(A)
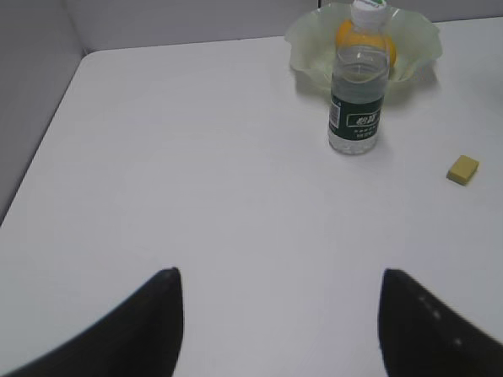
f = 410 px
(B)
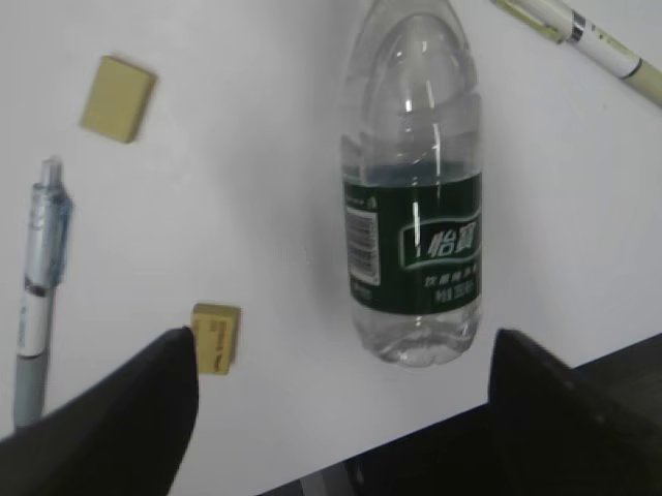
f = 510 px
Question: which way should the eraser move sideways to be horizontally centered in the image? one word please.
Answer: right

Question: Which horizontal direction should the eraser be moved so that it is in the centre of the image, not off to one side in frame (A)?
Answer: left

